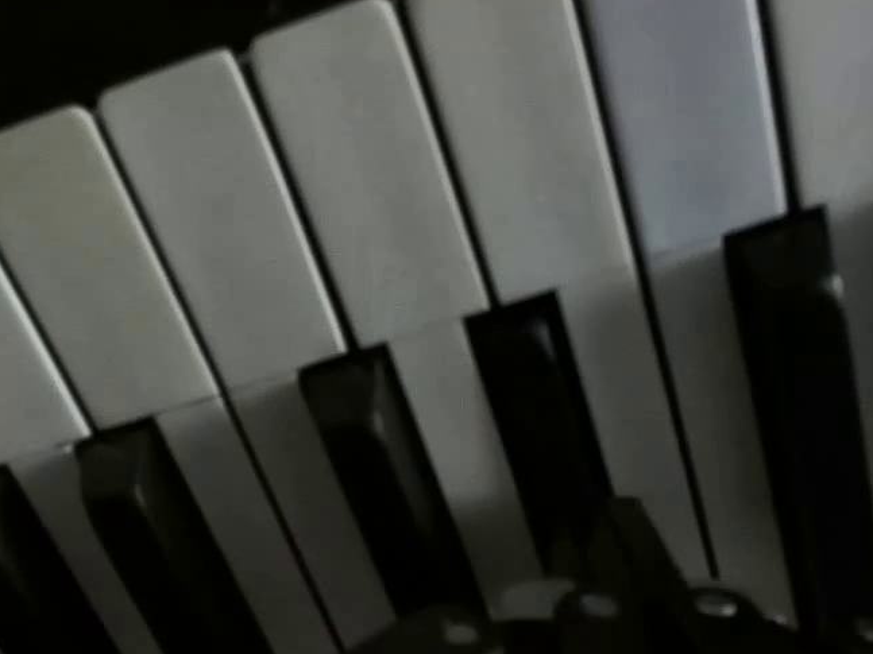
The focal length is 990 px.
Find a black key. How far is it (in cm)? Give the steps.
Pixel: (163, 550)
Edge pixels: (131, 593), (219, 549)
Size in pixels = √((219 − 131)² + (593 − 549)²) = 98 px
Real size ≈ 1.6 cm
Depth = focal length × real size / size in pixels = 990 × 1.6 / 98 = 16.2 cm
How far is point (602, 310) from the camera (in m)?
0.15
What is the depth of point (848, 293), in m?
0.15
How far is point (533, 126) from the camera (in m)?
0.14
